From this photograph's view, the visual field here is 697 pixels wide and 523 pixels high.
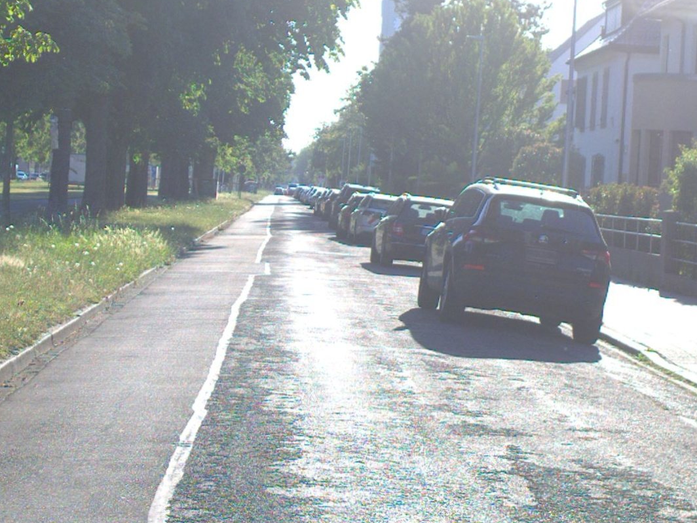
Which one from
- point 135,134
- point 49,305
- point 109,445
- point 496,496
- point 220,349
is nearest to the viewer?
point 496,496

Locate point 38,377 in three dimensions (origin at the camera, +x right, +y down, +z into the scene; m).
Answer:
(-2.52, 0.93, 18.22)

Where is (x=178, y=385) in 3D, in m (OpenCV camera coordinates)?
(-1.34, 0.98, 17.74)

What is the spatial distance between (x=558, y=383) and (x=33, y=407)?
16.9 ft

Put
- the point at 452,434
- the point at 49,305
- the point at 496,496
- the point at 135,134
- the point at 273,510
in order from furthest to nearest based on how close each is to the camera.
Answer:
the point at 135,134
the point at 49,305
the point at 452,434
the point at 496,496
the point at 273,510

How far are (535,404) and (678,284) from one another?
24.0m

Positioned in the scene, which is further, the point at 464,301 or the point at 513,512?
the point at 464,301

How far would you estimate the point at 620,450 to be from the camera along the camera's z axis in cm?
1430

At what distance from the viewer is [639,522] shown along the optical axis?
11.1 m

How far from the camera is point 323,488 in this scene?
11.7 m

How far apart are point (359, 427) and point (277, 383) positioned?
10.3ft

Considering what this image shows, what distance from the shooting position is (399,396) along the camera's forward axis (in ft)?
56.1

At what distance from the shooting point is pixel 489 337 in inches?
963

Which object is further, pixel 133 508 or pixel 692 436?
pixel 692 436

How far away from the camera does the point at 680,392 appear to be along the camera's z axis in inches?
821

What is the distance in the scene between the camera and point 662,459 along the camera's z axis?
1392cm

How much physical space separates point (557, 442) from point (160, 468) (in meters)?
3.20

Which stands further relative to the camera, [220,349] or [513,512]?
[220,349]

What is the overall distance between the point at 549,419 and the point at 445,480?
392 cm

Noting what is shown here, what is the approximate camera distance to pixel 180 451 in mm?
13240

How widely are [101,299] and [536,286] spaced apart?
5.43 meters

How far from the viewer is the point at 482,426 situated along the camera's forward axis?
1546cm

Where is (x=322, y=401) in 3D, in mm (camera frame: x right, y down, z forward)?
(-194, 1035, 16780)
